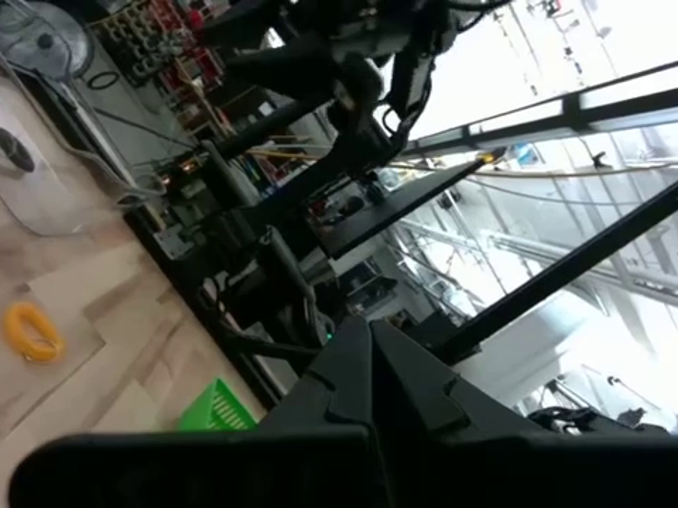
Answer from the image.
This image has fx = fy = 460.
If the gripper and the orange coiled keychain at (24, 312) were listed in the camera's left-to-right order, would the orange coiled keychain come first?
Yes.
Would packing the orange coiled keychain away shrink the tally of items right of the gripper in the camera's view?
No.
